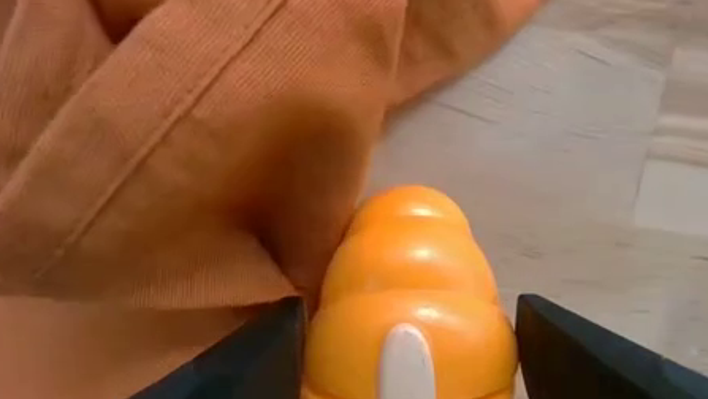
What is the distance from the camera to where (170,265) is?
101mm

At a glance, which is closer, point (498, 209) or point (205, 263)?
point (205, 263)

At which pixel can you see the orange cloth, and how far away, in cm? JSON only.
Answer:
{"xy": [137, 117], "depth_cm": 8.1}

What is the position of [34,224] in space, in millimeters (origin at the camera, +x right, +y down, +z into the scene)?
(-51, 4, 84)

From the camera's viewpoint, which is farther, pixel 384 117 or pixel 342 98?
pixel 384 117

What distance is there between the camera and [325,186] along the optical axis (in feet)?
0.351

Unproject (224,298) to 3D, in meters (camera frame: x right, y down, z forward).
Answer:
(-0.027, 0.021, 0.107)

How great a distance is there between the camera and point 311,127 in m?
0.096

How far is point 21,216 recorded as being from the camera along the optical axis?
83 millimetres

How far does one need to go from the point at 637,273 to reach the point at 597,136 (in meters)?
0.037

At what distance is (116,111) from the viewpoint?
81 millimetres

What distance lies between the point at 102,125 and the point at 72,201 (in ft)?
0.044

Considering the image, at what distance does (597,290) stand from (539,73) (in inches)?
2.27

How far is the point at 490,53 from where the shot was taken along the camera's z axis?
12.4 centimetres

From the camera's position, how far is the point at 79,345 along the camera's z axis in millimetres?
146

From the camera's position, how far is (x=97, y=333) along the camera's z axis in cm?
14.4

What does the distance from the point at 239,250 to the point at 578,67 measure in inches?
3.53

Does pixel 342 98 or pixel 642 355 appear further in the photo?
pixel 342 98
